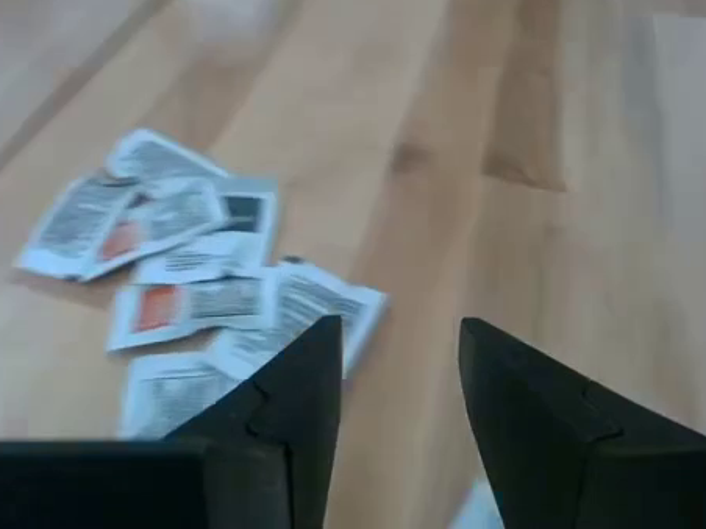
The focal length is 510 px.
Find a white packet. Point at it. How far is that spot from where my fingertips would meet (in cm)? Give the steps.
Where the fingertips would meet: at (402, 335), depth ~ 10.9 cm
White packet: at (160, 311), depth ~ 19.0 cm
Ahead = object depth - fingertip depth = 19.0 - 10.9 = 8.1 cm
Right of the fingertips ~ -8.3 cm
Down from the fingertips ~ 0.5 cm
Total distance = sqrt(ahead**2 + right**2 + down**2) = sqrt(8.1**2 + (-8.3)**2 + 0.5**2) = 11.6 cm
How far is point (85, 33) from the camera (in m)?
0.312
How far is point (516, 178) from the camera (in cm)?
23.9
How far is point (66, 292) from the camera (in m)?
0.199
